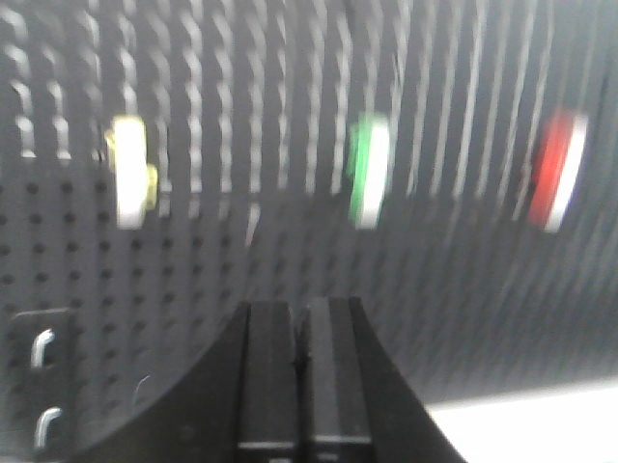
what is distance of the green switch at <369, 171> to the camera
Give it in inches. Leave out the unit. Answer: 10.8
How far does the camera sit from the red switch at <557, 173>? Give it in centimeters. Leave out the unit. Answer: 33.2
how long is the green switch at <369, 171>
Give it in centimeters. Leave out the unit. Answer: 7.5
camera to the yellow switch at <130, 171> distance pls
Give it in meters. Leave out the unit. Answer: 0.241
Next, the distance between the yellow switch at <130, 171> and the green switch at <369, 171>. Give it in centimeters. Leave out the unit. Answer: 13.0
